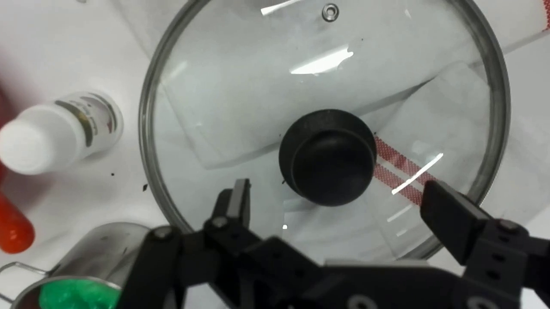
### Find out if the lid seen at <330, 159> is farther than 4 in from the camera
Answer in JSON.
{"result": true}

### Find out if the spot at <406, 282> is farther than 2 in from the camera
Answer in JSON.
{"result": true}

### Find out if the spot at <114, 246> is farther than 4 in from the camera
Answer in JSON.
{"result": true}

### Find out if the spot at <38, 123> is farther than 8.9 in from the camera
Answer in JSON.
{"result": false}

### Find out if the spot at <294, 51> is farther than 11 in from the camera
Answer in JSON.
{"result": false}

### Find out if the spot at <132, 247> is farther than 20 in from the camera
Answer in JSON.
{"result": false}

### distance camera the spot at <523, 188>
[inches] No need to be exact. Answer in JSON.
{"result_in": 10}

### How far is the lid seen at <330, 159> located from the spot at <218, 33>? [inches] No need to be exact. Answer in JSON.
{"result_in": 4}

